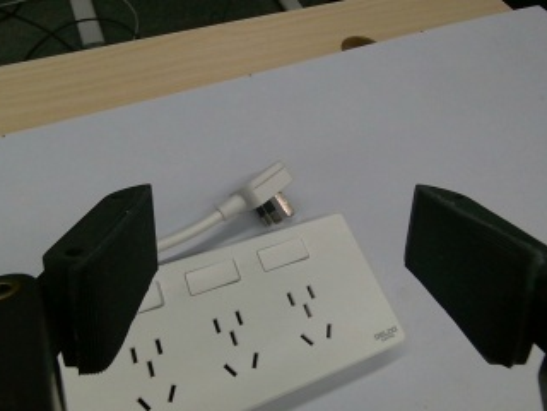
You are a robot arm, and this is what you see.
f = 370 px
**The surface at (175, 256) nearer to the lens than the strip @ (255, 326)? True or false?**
False

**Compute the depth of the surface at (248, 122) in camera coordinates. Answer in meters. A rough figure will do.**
0.30 meters

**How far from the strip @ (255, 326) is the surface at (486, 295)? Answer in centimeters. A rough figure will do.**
14 centimeters

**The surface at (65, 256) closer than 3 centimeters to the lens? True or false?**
False

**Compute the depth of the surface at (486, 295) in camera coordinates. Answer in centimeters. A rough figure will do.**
8 centimeters

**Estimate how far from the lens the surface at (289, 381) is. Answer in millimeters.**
191 millimeters

